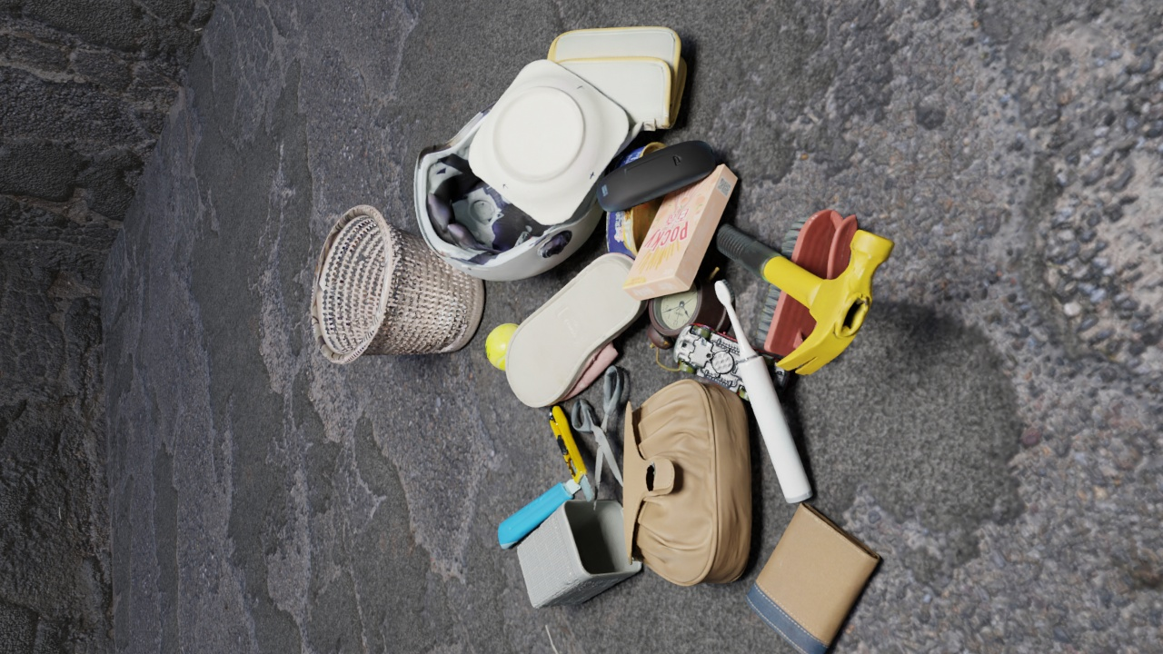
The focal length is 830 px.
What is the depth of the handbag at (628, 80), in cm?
98.0
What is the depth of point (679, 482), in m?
0.804
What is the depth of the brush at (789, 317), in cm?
79.1
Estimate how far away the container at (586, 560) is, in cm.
96.0
